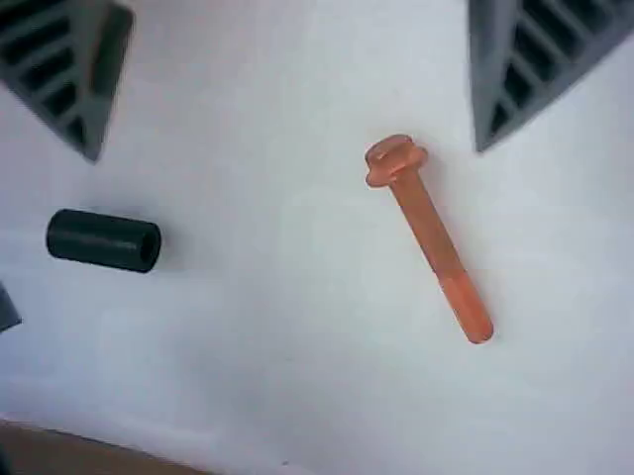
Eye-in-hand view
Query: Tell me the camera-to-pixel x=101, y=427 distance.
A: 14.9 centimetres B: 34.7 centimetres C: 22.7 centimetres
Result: C
